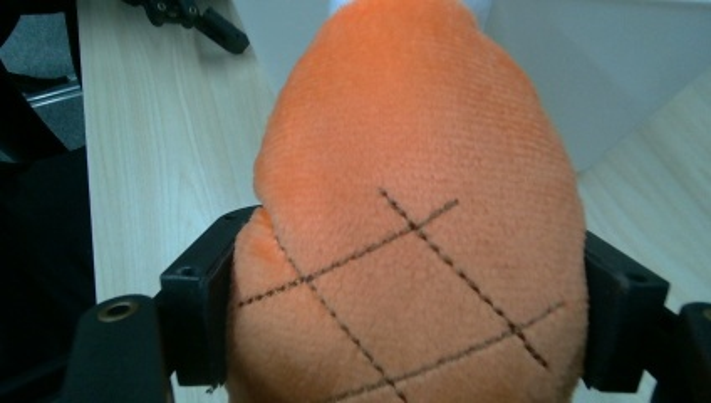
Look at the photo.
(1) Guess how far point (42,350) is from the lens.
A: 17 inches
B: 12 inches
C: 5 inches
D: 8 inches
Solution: B
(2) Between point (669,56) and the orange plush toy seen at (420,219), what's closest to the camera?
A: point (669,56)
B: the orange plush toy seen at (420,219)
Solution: B
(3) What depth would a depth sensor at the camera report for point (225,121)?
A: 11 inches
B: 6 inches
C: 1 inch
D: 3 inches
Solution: A
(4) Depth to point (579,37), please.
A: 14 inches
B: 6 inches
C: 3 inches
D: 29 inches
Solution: B
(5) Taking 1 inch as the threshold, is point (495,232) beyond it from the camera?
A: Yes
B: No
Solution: A
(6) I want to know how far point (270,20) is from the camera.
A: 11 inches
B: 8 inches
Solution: B
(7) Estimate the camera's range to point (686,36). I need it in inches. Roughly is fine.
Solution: 6 inches
